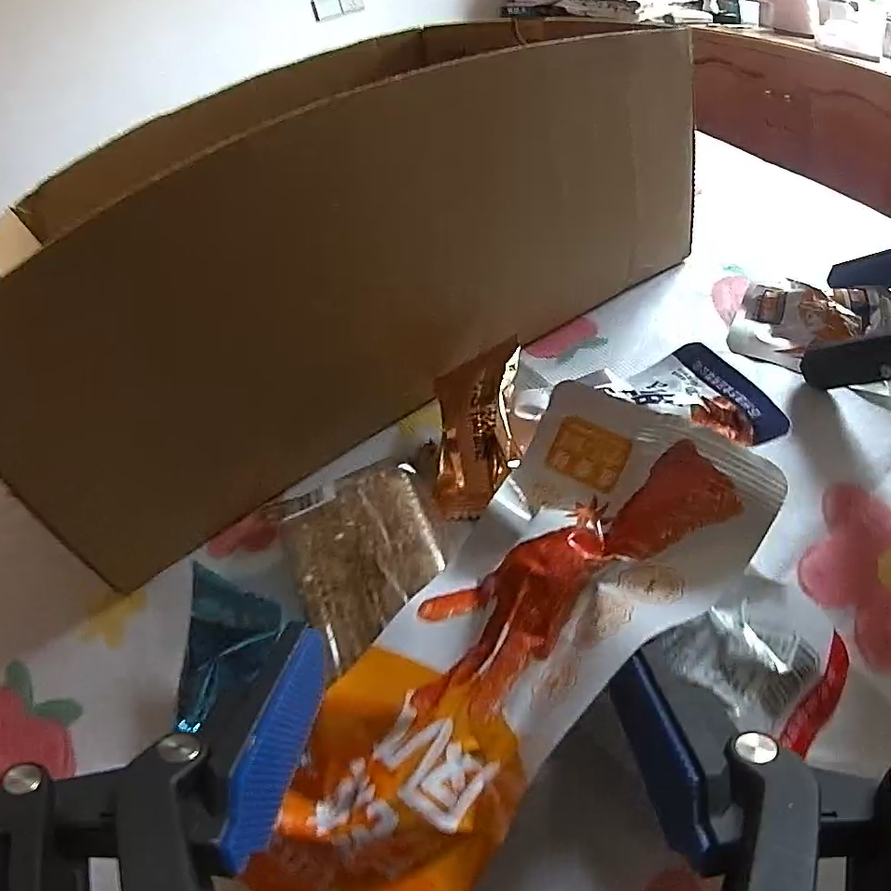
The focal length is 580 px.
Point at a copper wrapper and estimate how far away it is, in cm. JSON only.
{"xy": [475, 437], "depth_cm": 18.0}
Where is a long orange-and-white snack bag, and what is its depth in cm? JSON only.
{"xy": [475, 707], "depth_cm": 11.6}
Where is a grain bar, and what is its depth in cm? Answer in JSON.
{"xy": [363, 549], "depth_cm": 15.6}
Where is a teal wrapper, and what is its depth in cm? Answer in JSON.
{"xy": [223, 651], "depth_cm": 14.6}
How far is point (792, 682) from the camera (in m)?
0.12
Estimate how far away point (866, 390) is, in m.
0.19
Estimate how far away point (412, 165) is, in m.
0.15
